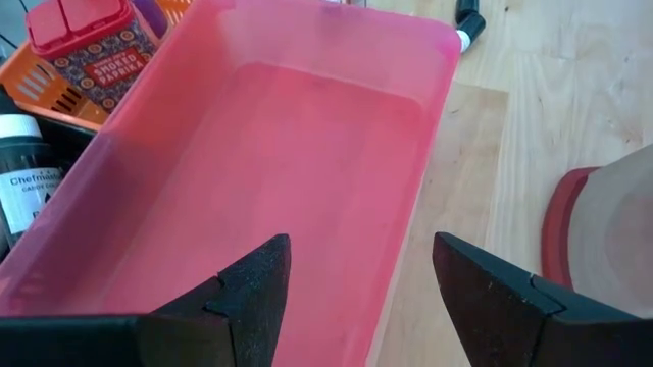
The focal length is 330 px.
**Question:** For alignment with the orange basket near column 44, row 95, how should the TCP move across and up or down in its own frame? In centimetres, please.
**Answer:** You'd move 23.4 centimetres to the left and 3.6 centimetres up.

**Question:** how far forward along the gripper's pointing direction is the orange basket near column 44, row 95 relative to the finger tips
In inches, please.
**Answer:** About 6.6 inches.

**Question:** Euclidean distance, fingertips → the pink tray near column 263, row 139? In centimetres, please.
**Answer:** About 17.1 centimetres straight-line.

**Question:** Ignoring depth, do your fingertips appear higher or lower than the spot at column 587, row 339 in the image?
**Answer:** In the image, the fingertips appear higher than the spot at column 587, row 339.

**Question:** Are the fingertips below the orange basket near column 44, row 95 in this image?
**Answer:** Yes.

